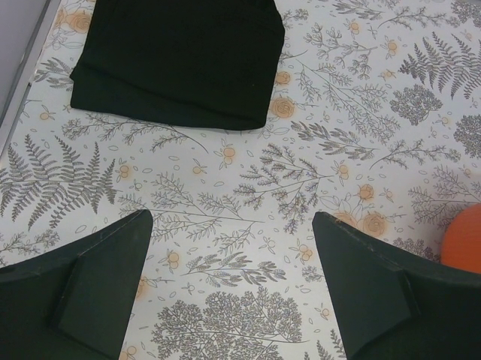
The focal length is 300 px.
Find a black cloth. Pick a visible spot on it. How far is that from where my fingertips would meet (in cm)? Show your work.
Where the fingertips would meet: at (231, 218), depth ~ 14.9 cm
Black cloth: at (180, 56), depth ~ 33.5 cm
Forward = object depth - fingertip depth = 33.5 - 14.9 = 18.6 cm
Right of the fingertips ~ -6.0 cm
Down from the fingertips ~ -16.2 cm
Distance = sqrt(forward**2 + right**2 + down**2) = sqrt(18.6**2 + (-6.0)**2 + (-16.2)**2) = 25.4 cm
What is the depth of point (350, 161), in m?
0.356
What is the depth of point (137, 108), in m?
0.327
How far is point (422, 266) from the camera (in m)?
0.079
